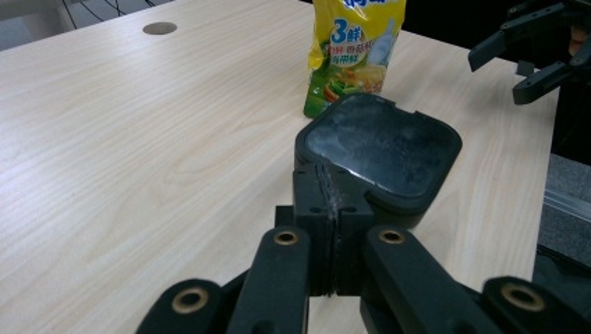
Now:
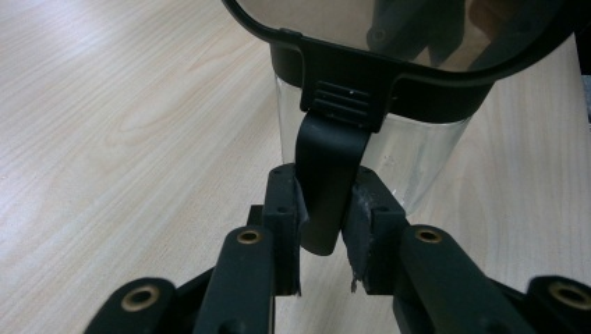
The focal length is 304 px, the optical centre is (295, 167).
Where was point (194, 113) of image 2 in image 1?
[232, 168]
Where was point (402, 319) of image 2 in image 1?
on the gripper
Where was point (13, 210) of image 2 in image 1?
[93, 221]
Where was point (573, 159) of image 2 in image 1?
[520, 259]
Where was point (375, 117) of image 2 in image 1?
moved
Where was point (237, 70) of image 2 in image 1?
[271, 137]
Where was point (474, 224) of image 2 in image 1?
hidden
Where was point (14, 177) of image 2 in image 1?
[96, 195]
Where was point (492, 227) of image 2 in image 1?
hidden
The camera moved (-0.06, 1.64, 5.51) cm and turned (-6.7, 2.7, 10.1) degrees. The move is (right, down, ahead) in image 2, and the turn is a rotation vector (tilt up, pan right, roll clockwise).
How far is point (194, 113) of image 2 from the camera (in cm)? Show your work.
Same point in image 1: (232, 168)
Lens distortion: small
With the camera's turn undone = (232, 168) rotated by (6.7, -2.7, -10.1) degrees = (215, 145)
Parallax in y = 145 − 113 = 32 px
Pixels from centre = 145 − 167 = -22 px
Depth = (focal length × move down − pixels from centre × move ahead) / parallax = (304 × 1.64 − (-22) × 5.51) / 32 = (498.56 − (-121.22)) / 32 = 619.78 / 32 = 19.4 cm
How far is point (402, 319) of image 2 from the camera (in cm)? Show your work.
Same point in image 1: it moves with the camera, so can't triangulate
Depth ≈ 6.6 cm
